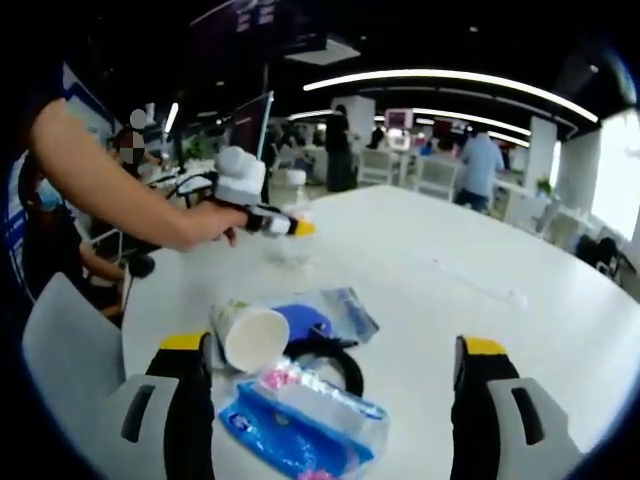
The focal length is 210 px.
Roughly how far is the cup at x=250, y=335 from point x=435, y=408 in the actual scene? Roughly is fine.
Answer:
0.22 m
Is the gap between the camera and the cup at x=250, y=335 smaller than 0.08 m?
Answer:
No.
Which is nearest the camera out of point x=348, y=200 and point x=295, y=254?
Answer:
Closer: point x=295, y=254
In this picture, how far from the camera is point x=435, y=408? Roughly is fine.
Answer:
That's 0.16 m.
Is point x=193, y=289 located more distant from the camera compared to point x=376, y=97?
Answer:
No.
